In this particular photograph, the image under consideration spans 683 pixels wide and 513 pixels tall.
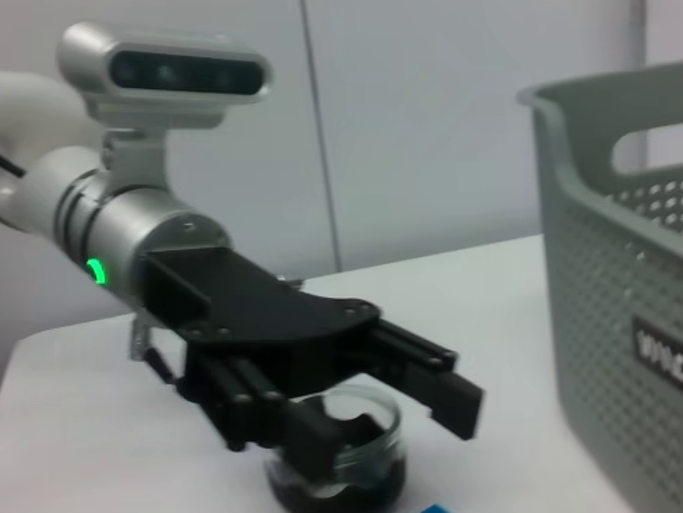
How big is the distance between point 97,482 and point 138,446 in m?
0.039

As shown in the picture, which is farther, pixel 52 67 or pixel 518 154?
pixel 518 154

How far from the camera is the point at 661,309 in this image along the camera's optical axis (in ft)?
1.155

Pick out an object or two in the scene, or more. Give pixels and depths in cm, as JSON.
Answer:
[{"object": "teacup", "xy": [348, 502], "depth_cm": 42.8}]

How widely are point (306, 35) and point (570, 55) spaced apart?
25.1 centimetres

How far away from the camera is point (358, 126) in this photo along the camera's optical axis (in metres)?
0.762

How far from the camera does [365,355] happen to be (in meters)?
0.374

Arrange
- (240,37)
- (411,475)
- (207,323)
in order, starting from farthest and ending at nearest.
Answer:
(240,37) → (411,475) → (207,323)

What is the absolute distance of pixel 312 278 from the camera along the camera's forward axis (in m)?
0.800

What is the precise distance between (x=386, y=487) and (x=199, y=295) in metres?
0.148

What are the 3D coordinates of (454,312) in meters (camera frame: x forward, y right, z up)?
(0.670, 0.089, -0.044)

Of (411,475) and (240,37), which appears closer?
(411,475)

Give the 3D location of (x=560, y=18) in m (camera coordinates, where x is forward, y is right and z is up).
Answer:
(0.778, 0.199, 0.217)

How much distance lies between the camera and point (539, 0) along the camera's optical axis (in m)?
0.767

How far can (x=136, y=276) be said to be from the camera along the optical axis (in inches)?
15.68

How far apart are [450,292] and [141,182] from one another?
1.125 ft

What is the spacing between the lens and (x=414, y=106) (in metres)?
0.770

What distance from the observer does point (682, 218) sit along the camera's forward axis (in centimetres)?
53.8
